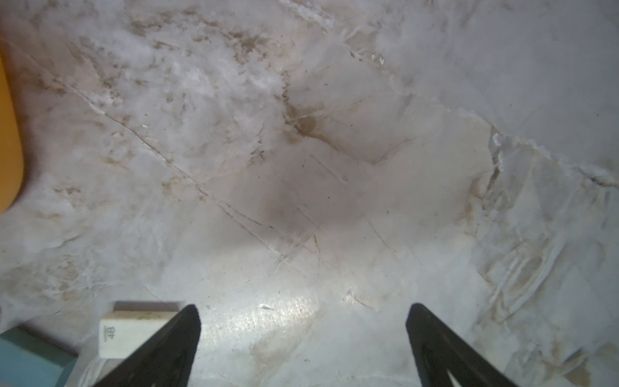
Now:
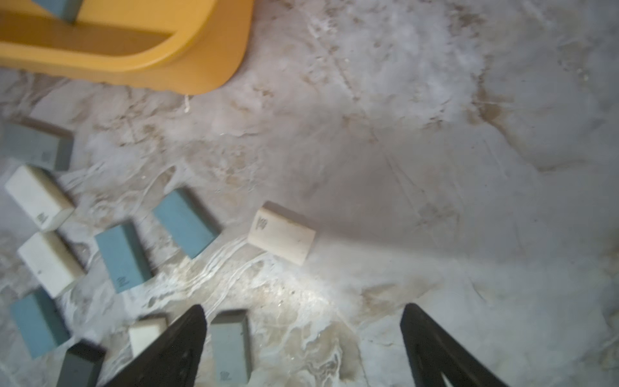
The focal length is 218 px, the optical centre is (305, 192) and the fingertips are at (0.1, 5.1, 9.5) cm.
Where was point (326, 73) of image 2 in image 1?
[128, 146]
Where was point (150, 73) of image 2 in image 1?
out of view
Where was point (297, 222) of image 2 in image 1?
[153, 312]
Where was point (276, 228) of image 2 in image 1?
[126, 330]
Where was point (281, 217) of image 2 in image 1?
[129, 317]
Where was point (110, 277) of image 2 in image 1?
out of view
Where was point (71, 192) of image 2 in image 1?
out of view
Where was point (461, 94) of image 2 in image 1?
[272, 118]
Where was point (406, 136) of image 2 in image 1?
[234, 180]
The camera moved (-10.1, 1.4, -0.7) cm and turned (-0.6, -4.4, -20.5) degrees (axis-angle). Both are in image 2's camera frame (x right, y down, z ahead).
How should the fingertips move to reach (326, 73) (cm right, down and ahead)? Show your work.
In image 1: (128, 146)
Lens distortion: small
Without the rotation = (128, 146) rotated by (0.6, 4.4, 20.5) degrees = (179, 93)
Parallax in x = 179 - 326 = -147 px
Pixels from centre = 179 - 305 = -126 px
Depth = (focal length * move right - pixels from centre * move ahead) / parallax = (218 * (-10.1) - (-126) * (-0.7)) / (-147) = (-2201.8 - 88.2) / (-147) = -2290 / (-147) = 15.6 cm
Right of the camera: about 1.5 cm
Down from the camera: about -8.0 cm
Offset = (right, down, depth) - fingertips = (1.5, -8.0, 15.6) - (0.1, 5.1, 9.5) = (1.4, -13.1, 6.1) cm
Is that point where the fingertips would close? no
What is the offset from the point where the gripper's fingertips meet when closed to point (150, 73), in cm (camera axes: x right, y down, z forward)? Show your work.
In image 1: out of view, so can't triangulate
Estimated depth: about 11.2 cm
Right of the camera: about -8.0 cm
Down from the camera: about -5.7 cm
Offset = (right, down, depth) - fingertips = (-8.0, -5.7, 11.2) - (0.1, 5.1, 9.5) = (-8.1, -10.8, 1.7) cm
Is that point where the fingertips would close? no
